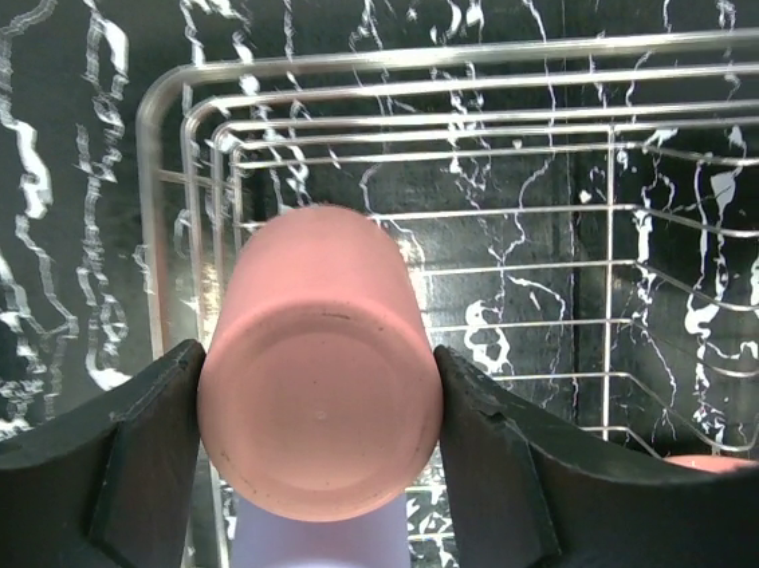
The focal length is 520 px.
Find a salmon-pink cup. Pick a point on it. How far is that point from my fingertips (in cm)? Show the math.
Where the fingertips would meet: at (325, 356), depth ~ 14.9 cm
Salmon-pink cup: at (322, 398), depth ~ 12.1 cm
Forward = object depth - fingertip depth = 12.1 - 14.9 = -2.8 cm
Right of the fingertips ~ 0.0 cm
Down from the fingertips ~ 0.6 cm
Total distance = sqrt(forward**2 + right**2 + down**2) = sqrt((-2.8)**2 + 0.0**2 + 0.6**2) = 2.9 cm
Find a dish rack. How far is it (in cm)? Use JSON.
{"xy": [558, 184], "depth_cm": 29.4}
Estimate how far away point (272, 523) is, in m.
0.173
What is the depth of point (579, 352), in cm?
30.6
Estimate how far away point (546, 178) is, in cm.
29.3
